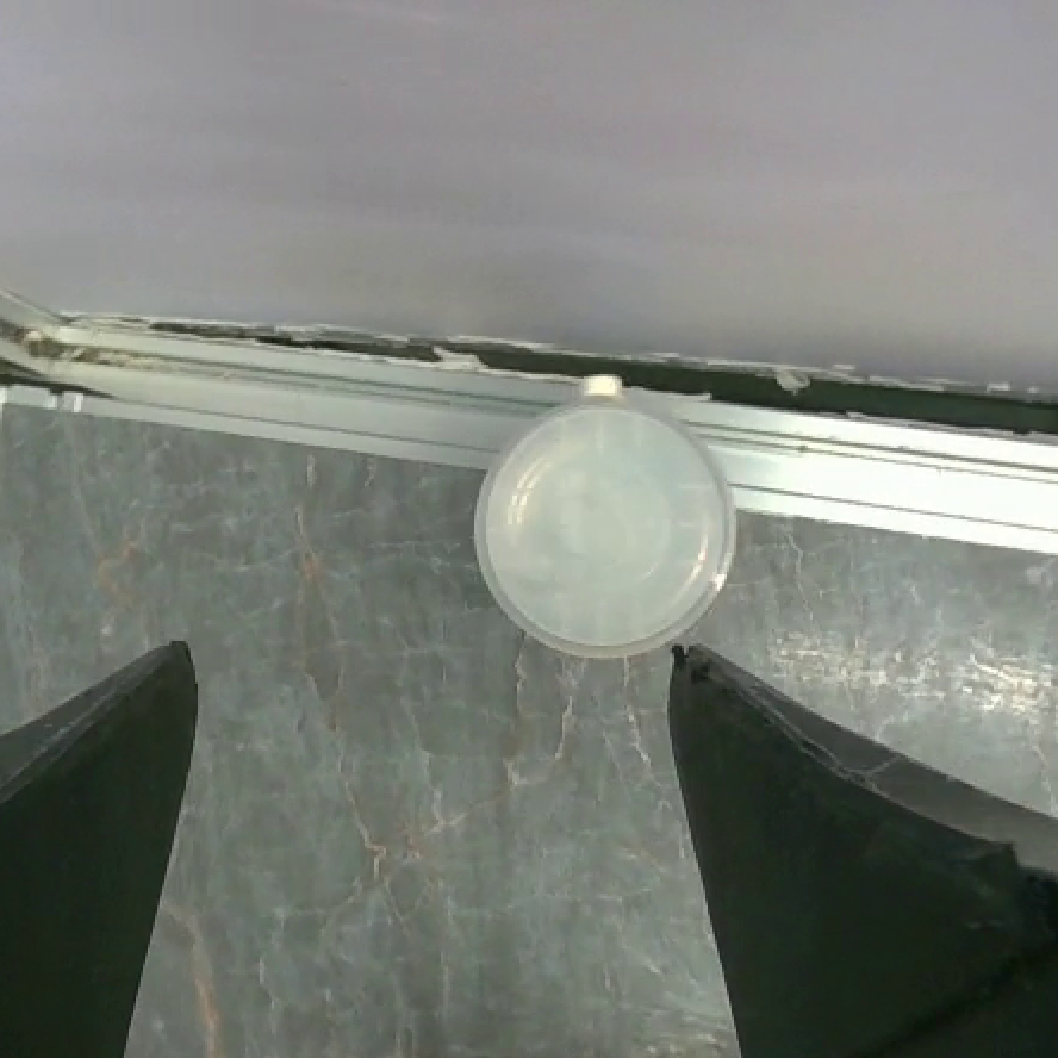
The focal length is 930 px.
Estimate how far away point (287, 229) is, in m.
0.316
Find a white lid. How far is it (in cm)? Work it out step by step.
Pixel: (608, 523)
Edge pixels: (517, 437), (694, 624)
Size in the image = sqrt((694 - 517)^2 + (624 - 437)^2) = 257 px
Actual size: about 6.6 cm
Depth = focal length * actual size / size in the image = 930 * 6.6 / 257 = 23.9 cm
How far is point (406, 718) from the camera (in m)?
0.394
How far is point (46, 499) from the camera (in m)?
0.434
